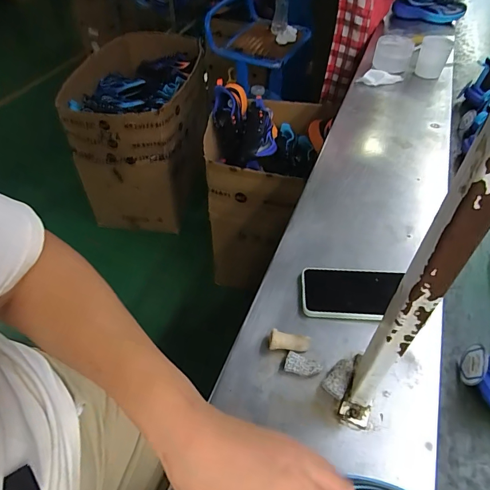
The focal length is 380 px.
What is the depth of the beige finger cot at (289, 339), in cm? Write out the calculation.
Endpoints: (269, 338), (309, 346)
True size ≈ 5.0 cm
Size in the image = √((309 - 269)² + (346 - 338)²) = 41 px
Depth = focal length · true size / size in the image = 380 · 5.0 / 41 = 46.3 cm
